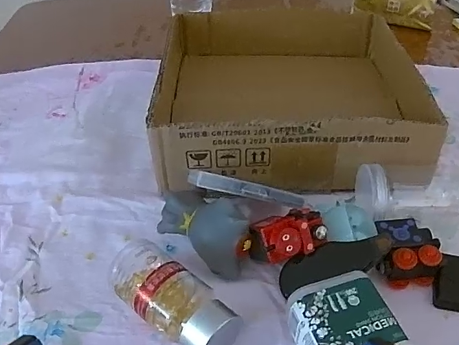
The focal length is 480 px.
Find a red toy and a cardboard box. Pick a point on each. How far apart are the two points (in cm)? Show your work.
Red toy: pixel (297, 233), depth ≈ 33.9 cm
Cardboard box: pixel (286, 99), depth ≈ 50.9 cm
Offset across the image ≈ 14.5 cm
Depth offset = 50.9 - 33.9 = 17.0 cm
Distance = sqrt(offset across the image^2 + depth offset^2) = sqrt(14.5^2 + 17.0^2) = 22.3 cm
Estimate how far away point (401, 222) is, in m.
0.362
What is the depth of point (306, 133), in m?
0.375
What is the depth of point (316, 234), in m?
0.340
